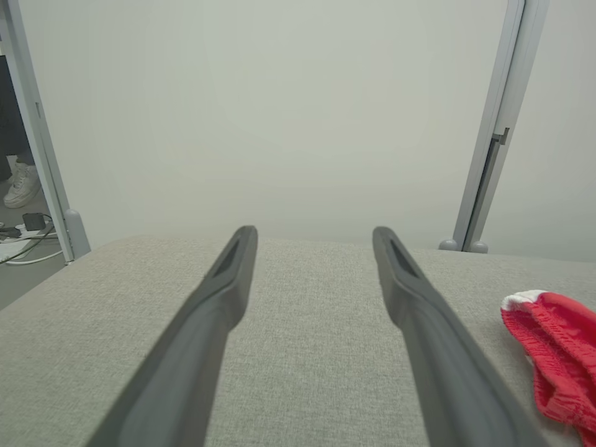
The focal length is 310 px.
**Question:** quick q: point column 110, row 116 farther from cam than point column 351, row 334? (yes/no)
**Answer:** yes

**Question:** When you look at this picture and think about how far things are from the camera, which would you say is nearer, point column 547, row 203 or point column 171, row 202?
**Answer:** point column 547, row 203

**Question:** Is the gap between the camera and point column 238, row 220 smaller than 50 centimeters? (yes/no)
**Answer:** no

